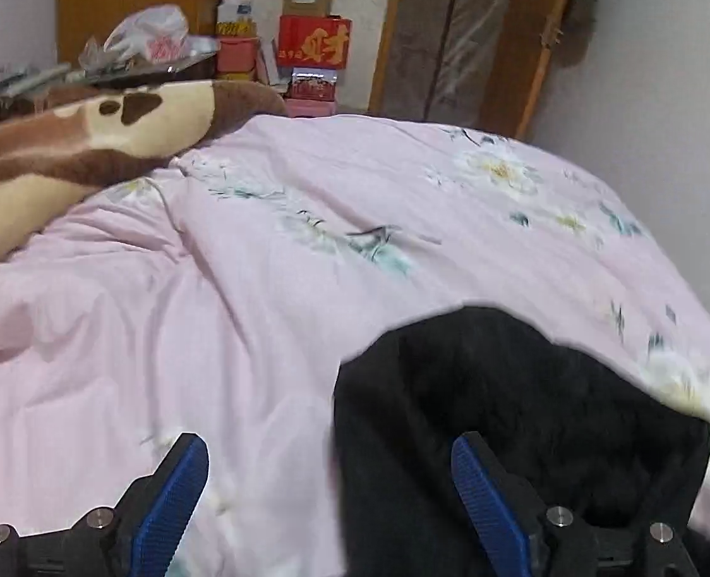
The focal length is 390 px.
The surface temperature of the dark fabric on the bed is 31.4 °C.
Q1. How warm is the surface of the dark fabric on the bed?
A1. The surface of the dark fabric is at 31.4 °C.

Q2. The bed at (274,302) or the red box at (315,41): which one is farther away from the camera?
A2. The more distant is the red box.

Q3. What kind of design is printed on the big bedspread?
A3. It has a floral print with pale blossoms and green leaves.

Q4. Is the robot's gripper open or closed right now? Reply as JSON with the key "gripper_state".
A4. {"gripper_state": "open"}

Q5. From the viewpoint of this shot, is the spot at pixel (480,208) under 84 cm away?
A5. Yes

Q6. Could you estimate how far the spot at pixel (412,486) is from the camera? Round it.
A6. I'd say 19 cm.

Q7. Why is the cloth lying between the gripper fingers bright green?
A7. It's actually black.

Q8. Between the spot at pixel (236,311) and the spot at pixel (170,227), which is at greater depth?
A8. Probably the spot at pixel (170,227).

